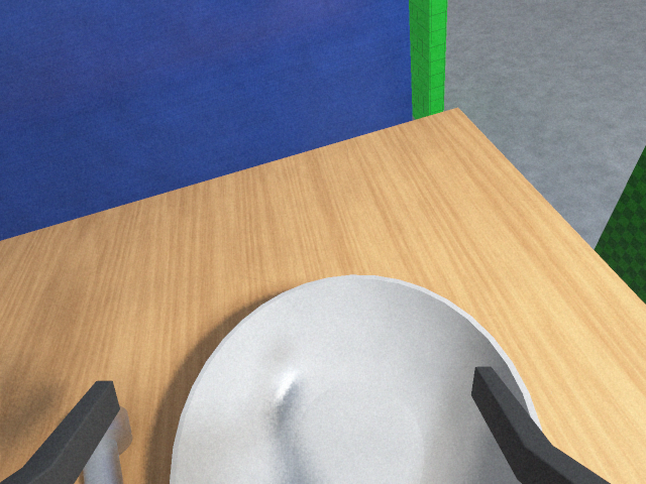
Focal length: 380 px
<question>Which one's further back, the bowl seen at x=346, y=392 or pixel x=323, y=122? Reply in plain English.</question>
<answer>I think pixel x=323, y=122.</answer>
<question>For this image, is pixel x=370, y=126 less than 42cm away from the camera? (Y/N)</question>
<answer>N.</answer>
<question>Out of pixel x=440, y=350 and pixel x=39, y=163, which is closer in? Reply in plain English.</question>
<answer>Pixel x=440, y=350.</answer>
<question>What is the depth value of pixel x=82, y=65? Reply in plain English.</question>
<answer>About 50.8cm from the camera.</answer>
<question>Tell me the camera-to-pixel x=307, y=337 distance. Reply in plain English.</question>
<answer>Close to 25.9cm.</answer>
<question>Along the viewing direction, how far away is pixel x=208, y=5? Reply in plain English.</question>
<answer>That's 48.8cm.</answer>
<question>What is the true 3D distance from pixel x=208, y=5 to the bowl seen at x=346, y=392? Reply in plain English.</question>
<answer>Estimated: 49.5cm.</answer>
